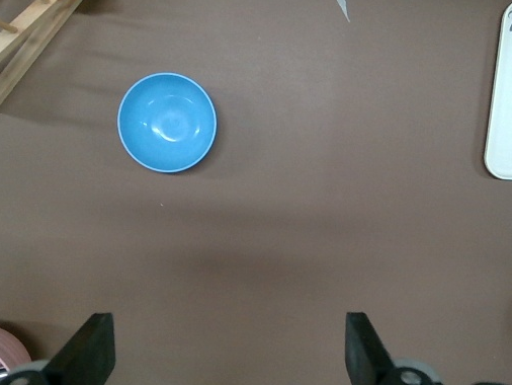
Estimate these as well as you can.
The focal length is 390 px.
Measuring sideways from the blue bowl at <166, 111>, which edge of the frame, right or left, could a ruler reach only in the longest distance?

right

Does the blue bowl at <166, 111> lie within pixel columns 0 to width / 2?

yes

